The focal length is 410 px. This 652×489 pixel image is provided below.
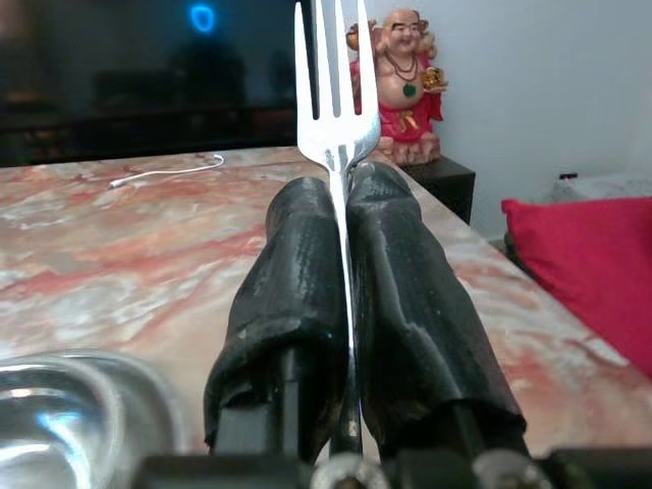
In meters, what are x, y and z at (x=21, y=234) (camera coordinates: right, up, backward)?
(-0.391, 0.008, -0.531)

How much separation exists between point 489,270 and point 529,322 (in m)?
0.086

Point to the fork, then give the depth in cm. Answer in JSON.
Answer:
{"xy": [338, 137], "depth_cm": 11.0}

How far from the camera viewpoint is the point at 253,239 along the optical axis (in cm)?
48.5

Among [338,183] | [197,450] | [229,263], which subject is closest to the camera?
[338,183]

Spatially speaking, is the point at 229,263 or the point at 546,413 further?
the point at 229,263

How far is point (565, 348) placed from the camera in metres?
0.304

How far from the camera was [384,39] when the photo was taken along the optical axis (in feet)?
4.059

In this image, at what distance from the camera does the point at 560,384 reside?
10.73 inches

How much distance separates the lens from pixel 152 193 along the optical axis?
2.179 feet

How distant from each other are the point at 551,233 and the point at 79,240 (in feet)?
2.737

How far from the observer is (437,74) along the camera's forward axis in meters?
1.265

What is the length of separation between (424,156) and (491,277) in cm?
101.2

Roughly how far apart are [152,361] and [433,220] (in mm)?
368

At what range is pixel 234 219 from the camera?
1.792ft

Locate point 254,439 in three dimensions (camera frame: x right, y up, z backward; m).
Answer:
(-0.011, -0.031, -0.065)

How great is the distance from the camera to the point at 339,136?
0.362 feet

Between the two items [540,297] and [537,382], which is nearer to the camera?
[537,382]
